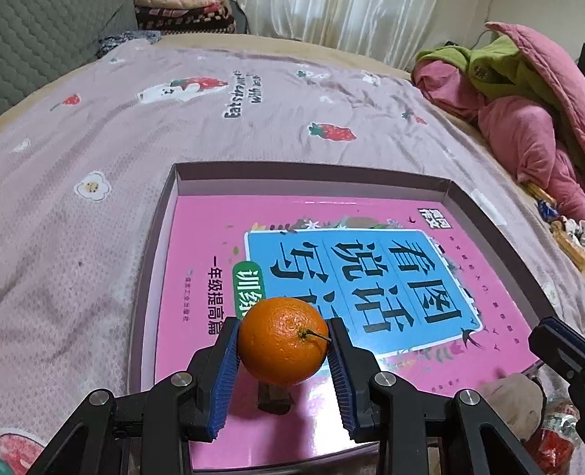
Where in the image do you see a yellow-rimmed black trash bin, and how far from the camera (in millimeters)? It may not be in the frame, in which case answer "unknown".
unknown
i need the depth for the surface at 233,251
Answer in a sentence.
The image puts the surface at 233,251 at a depth of 199mm.
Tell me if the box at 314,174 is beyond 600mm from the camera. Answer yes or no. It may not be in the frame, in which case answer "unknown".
No.
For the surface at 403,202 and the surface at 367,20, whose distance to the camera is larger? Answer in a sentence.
Depth comparison of the surface at 403,202 and the surface at 367,20: the farther is the surface at 367,20.
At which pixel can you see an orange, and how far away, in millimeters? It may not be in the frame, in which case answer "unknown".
282,341, 97mm
